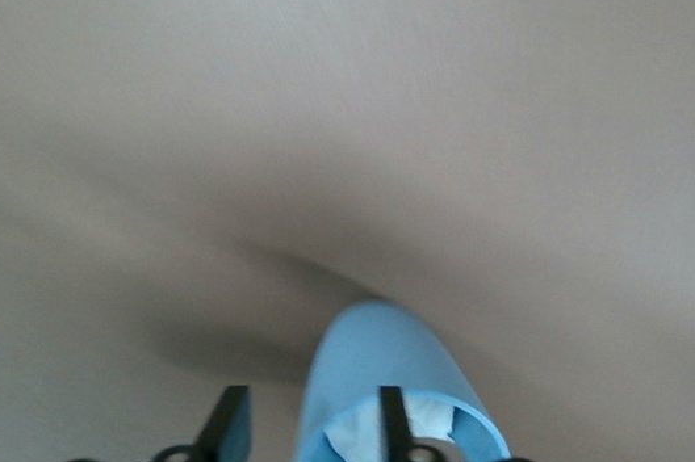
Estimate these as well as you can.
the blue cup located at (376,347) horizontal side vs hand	right
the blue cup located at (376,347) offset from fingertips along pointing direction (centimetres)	5.0
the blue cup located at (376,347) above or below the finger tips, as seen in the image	above
